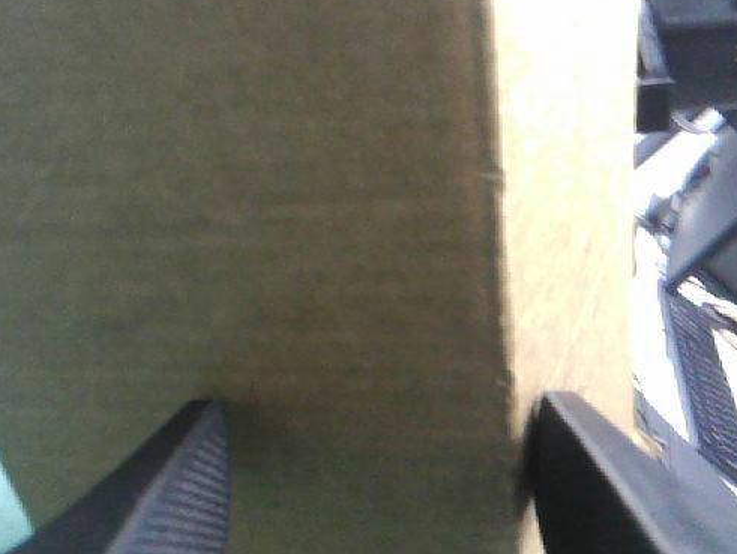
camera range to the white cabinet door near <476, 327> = Not in frame
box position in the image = <276, 201>
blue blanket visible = False
